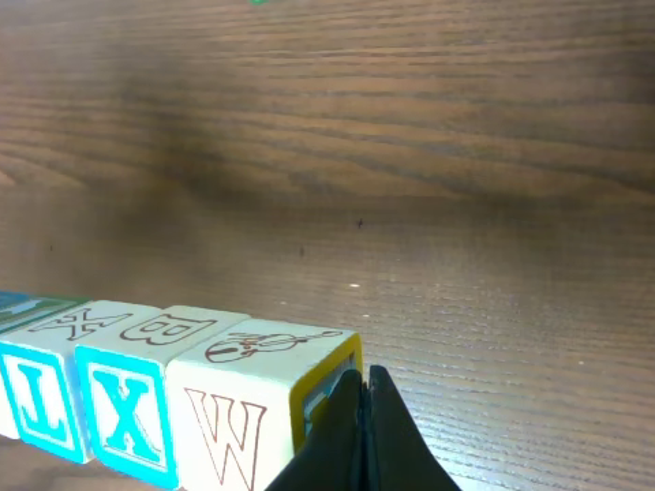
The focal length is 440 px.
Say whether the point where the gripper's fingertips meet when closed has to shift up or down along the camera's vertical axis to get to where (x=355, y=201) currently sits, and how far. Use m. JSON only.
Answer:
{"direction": "up", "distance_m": 0.060}

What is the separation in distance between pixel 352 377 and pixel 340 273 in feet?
0.531

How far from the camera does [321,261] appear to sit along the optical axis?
0.834ft

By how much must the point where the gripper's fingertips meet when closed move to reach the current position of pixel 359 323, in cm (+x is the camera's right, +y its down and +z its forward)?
(1.3, 0.8, 14.5)

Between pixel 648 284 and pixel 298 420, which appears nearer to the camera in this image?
pixel 298 420

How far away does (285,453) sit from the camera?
8.3 cm

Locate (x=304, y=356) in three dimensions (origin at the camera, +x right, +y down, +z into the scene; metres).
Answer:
(-0.005, 0.023, 0.093)

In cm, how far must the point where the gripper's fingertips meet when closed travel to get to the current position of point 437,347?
14.0

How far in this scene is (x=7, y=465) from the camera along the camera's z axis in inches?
12.19

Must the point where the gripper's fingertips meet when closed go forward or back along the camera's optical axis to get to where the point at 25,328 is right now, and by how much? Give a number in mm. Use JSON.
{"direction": "forward", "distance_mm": 24}

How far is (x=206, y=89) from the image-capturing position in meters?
0.304

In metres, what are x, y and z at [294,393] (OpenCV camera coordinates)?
(-0.006, 0.027, 0.082)

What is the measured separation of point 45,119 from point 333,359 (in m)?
0.365

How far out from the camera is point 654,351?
0.189 m

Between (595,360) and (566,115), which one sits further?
(566,115)

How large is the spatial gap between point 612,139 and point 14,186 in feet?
1.353

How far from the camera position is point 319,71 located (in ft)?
0.903

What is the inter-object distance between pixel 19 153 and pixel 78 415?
1.110ft

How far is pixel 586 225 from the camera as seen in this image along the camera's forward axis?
20.8 cm

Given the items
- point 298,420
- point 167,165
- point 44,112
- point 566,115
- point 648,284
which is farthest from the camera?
point 44,112

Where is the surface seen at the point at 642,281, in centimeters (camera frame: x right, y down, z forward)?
(14.6, 1.7, 19.5)

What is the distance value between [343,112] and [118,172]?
169 millimetres

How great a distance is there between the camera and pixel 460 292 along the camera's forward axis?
224mm

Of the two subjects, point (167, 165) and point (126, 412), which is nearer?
point (126, 412)

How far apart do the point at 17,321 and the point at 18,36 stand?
37.8cm

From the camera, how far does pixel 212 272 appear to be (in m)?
0.279

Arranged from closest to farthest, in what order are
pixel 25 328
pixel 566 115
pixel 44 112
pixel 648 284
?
pixel 25 328, pixel 648 284, pixel 566 115, pixel 44 112
